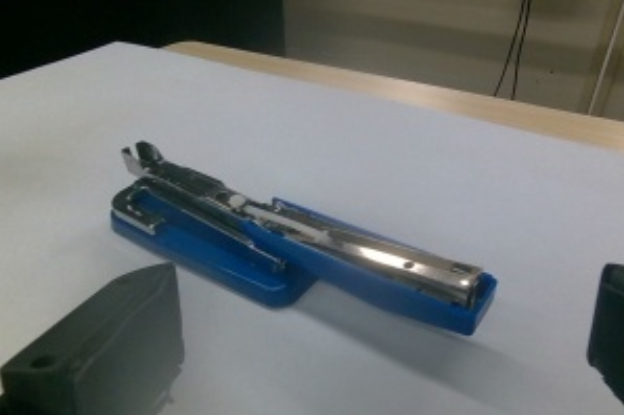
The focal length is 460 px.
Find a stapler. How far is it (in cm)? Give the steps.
Location: (304, 242)
Opposite edges: (276, 307), (312, 210)
Apparent span = sqrt((312 - 276)^2 + (307 - 210)^2) = 103 px
Actual span ≈ 4.7 cm
Distance = focal length * actual span / apparent span = 460 * 4.7 / 103 = 21.0 cm
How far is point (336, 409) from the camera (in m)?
0.171
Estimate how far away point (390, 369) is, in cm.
18.4
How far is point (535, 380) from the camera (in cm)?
17.7
